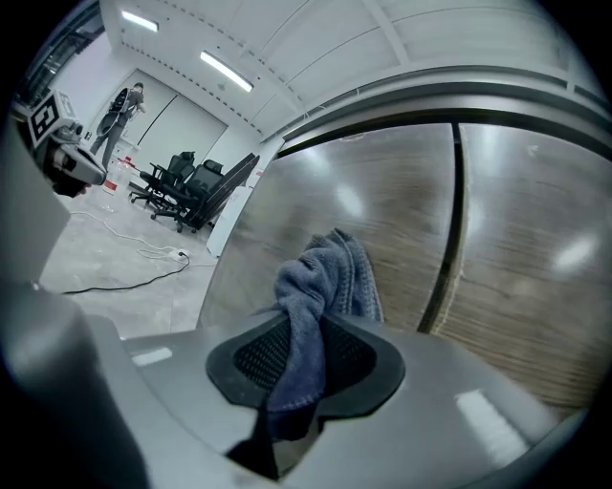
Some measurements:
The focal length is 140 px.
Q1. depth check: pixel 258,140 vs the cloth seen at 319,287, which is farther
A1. Pixel 258,140 is more distant.

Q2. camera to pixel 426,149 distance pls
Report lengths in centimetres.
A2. It's 9.5 centimetres away.

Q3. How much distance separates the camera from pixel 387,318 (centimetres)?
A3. 7.7 centimetres or so.

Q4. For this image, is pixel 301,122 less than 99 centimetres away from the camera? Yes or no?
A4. No

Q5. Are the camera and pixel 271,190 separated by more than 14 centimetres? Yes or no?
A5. Yes

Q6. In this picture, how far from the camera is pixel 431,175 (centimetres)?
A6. It's 8.6 centimetres away.

